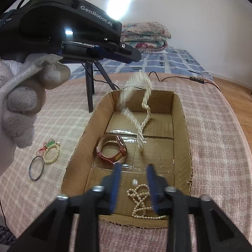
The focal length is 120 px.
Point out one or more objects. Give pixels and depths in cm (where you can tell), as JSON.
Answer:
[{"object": "long pearl string", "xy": [144, 114]}, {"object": "cardboard box", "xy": [181, 123], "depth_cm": 20.0}, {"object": "small pearl necklace", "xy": [140, 201]}, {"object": "watch", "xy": [111, 149], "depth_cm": 24.2}]

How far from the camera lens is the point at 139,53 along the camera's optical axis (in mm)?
144

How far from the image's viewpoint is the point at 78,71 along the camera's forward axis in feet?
2.616

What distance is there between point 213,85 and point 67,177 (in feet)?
1.988

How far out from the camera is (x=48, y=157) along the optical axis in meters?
0.254

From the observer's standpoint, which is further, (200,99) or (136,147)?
(200,99)

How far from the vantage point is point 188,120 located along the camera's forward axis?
275 millimetres

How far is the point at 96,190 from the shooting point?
0.243 ft

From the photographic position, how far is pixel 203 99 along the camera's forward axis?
335 mm

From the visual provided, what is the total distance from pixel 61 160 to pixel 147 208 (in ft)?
0.704

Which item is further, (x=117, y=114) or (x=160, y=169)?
(x=117, y=114)

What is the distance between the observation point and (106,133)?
0.888ft

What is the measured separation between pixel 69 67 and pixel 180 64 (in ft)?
2.800

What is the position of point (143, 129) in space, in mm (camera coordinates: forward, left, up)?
(262, -38, -9)

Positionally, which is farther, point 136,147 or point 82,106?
point 82,106

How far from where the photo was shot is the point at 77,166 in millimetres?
176

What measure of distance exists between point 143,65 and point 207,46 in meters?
1.155

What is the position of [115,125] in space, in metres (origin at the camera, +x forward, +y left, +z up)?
(0.285, 0.026, 0.002)
